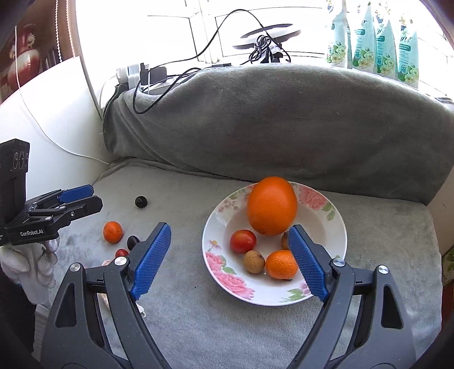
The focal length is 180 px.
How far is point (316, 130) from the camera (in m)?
0.210
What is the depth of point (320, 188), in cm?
27.0
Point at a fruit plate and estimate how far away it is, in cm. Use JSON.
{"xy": [319, 217], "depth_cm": 21.1}
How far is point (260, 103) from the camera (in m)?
0.211
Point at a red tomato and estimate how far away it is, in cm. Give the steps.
Pixel: (243, 240)
Opposite edges: (229, 241), (256, 241)
Apparent span = 256 - 229 = 27 px
True span ≈ 3.2 cm
Depth = focal length · true span / apparent span = 180 · 3.2 / 27 = 21.3 cm
